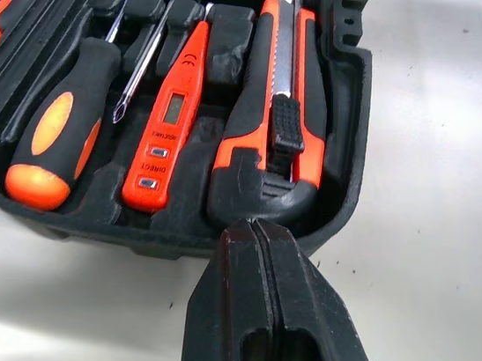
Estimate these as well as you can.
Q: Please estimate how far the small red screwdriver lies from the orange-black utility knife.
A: 0.056 m
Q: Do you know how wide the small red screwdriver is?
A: 0.016 m
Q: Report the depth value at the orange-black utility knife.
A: 0.122 m
